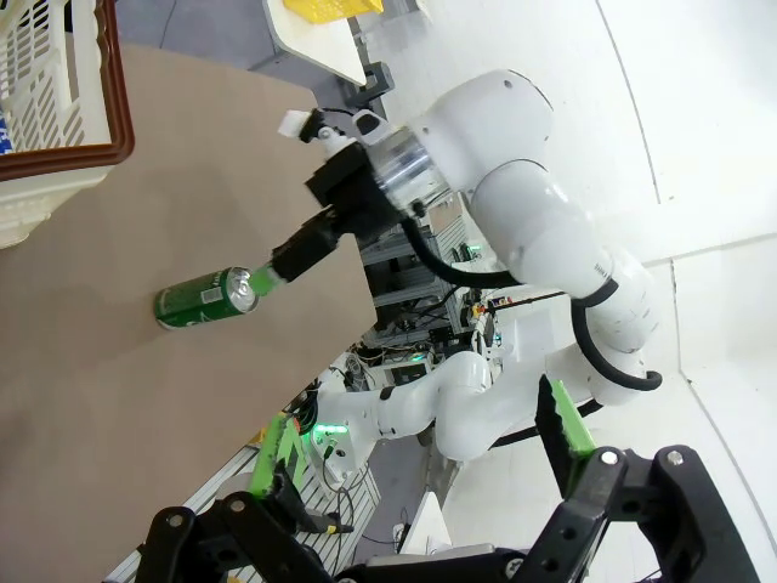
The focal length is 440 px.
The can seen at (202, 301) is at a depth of 448 mm.
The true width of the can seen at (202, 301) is 50 mm.
